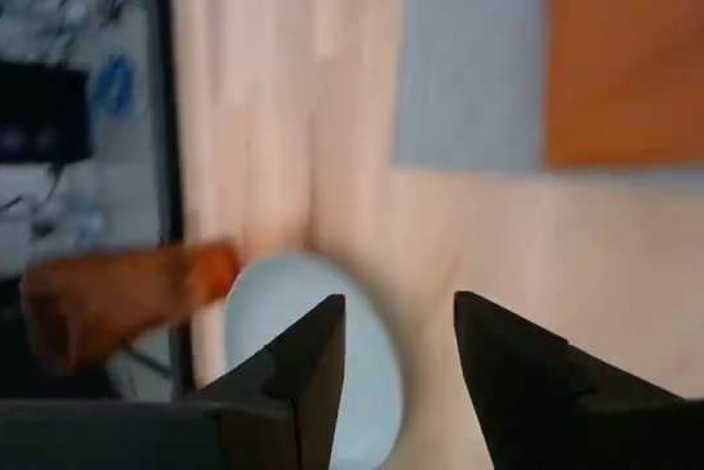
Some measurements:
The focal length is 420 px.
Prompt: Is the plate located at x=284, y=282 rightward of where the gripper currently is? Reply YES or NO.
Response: NO

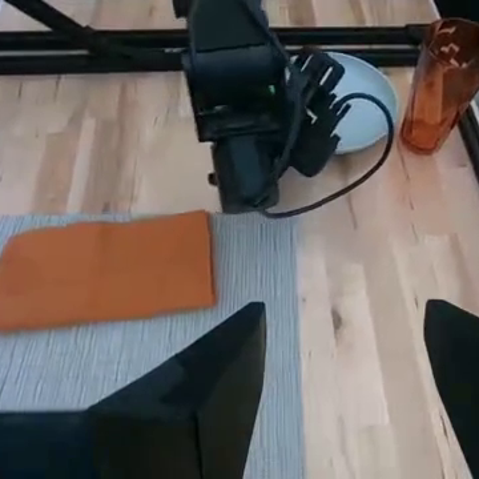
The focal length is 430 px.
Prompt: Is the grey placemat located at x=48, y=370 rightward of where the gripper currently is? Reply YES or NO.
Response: NO

